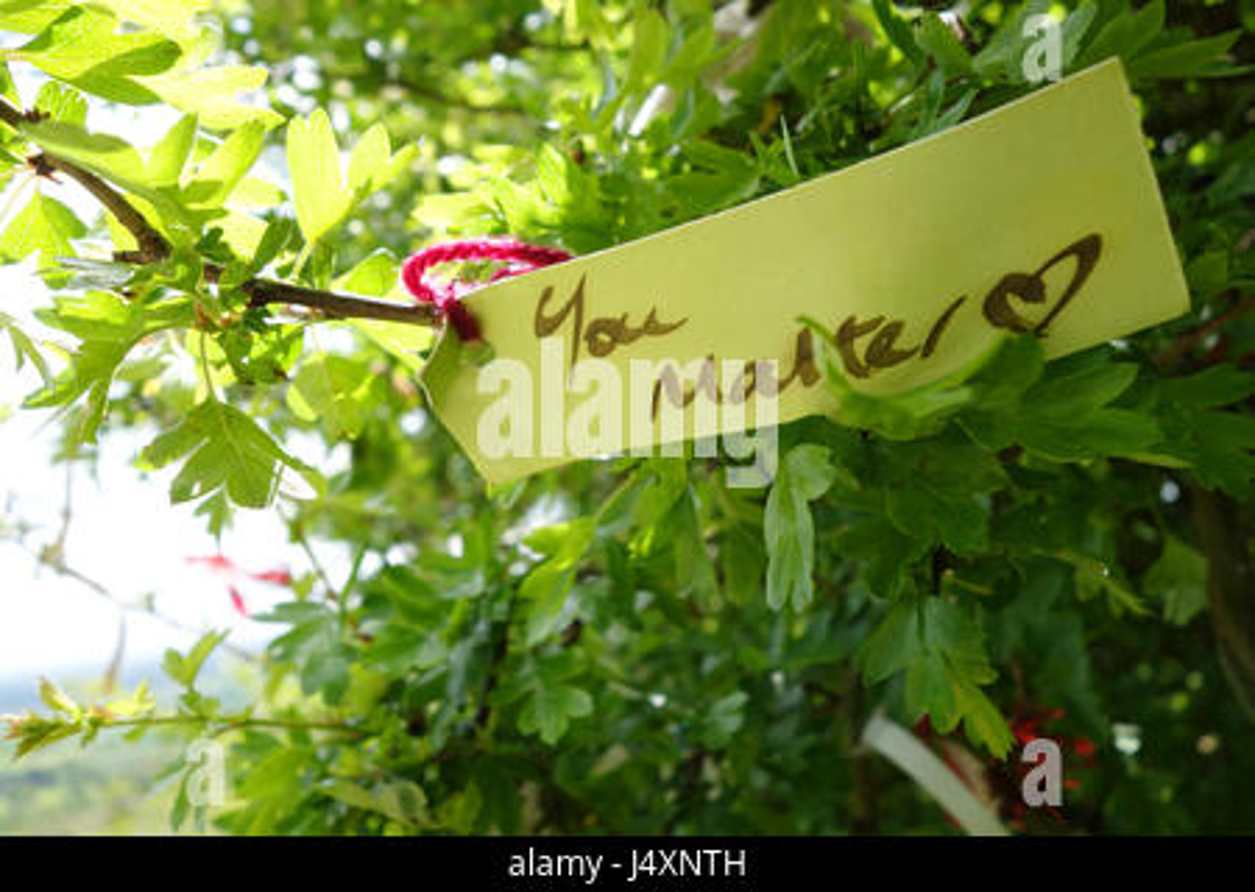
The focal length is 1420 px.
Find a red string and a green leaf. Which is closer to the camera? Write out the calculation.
Red string: pixel (458, 288), depth ≈ 26.8 cm
Green leaf: pixel (1069, 416), depth ≈ 23.4 cm
Compare the depths: 23.4 < 26.8
Closer: green leaf
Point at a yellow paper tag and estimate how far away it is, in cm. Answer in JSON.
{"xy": [838, 268], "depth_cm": 23.9}
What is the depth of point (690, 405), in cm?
24.9
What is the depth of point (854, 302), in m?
0.24
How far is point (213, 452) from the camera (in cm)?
25.0
